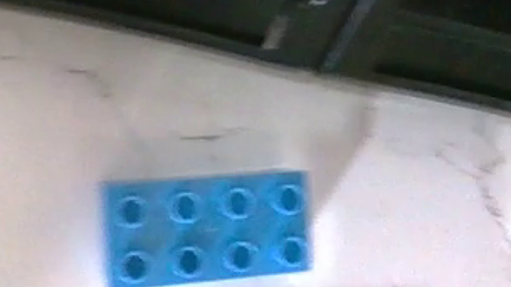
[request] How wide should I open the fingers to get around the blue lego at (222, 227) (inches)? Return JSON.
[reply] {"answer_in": 1.2}
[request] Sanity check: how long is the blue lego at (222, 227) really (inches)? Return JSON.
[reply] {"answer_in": 2.5}
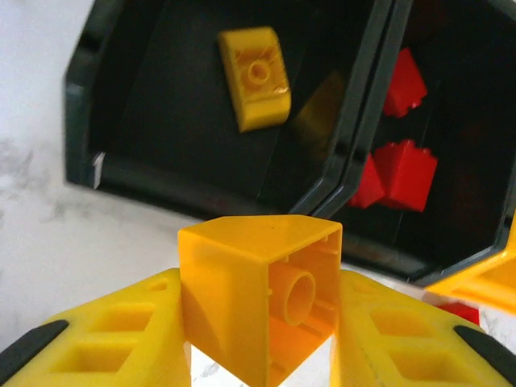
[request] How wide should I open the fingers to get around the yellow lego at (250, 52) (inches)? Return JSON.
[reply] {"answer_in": 1.4}
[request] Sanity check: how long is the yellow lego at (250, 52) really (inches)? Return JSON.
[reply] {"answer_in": 2.4}
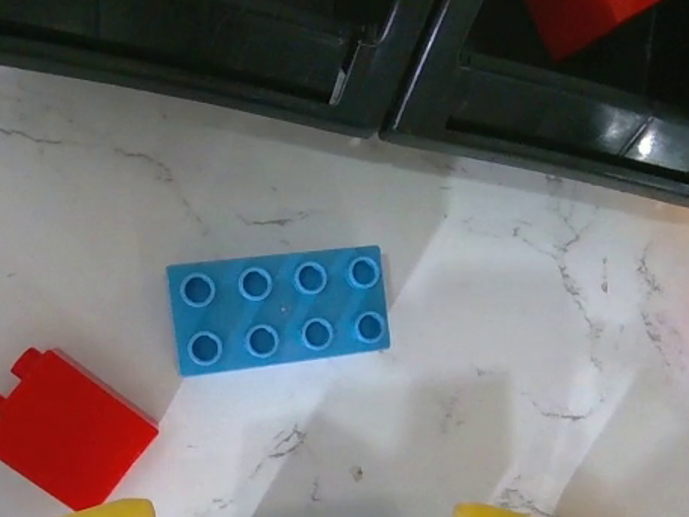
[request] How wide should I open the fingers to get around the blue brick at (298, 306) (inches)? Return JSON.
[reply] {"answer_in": 1.2}
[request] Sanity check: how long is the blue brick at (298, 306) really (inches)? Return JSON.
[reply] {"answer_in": 2.4}
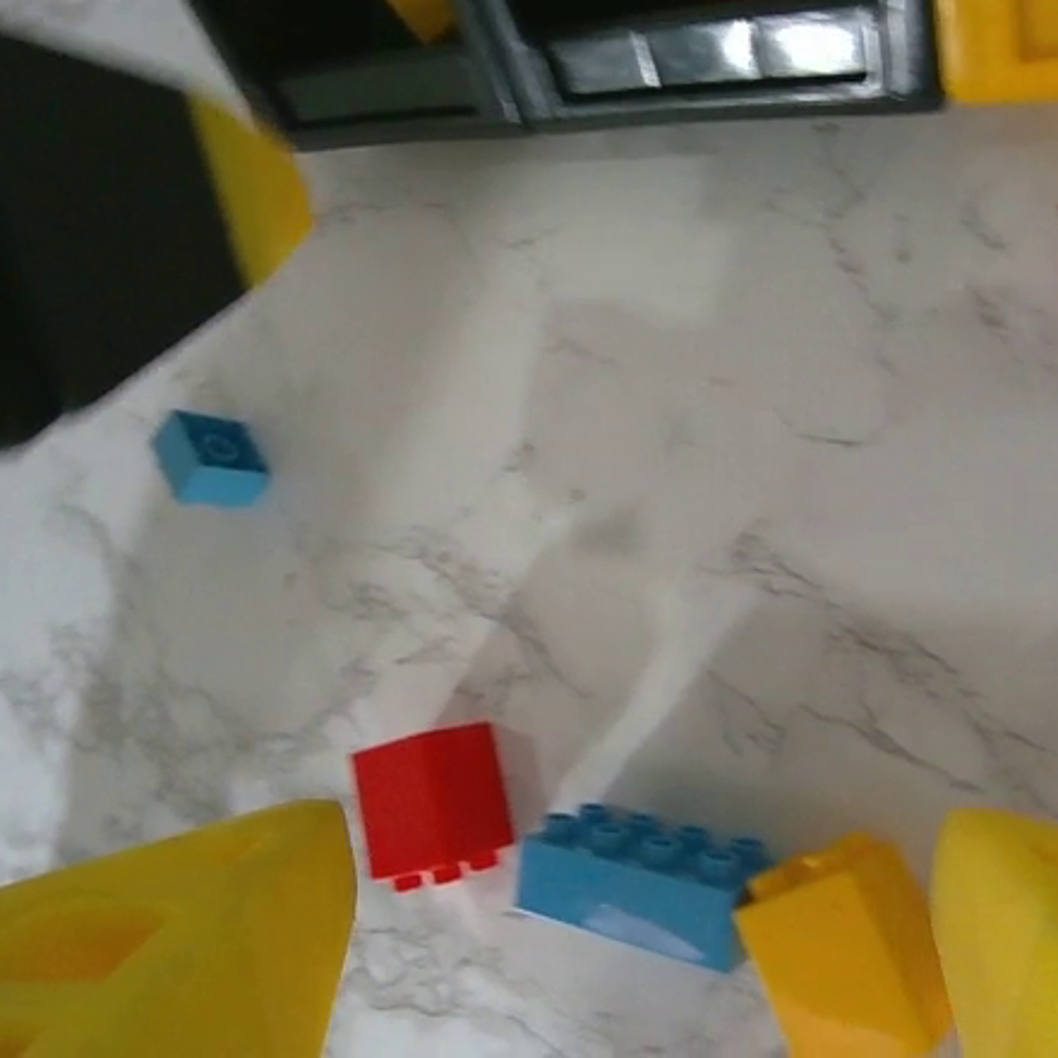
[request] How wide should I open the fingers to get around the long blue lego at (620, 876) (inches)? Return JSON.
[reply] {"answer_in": 1.3}
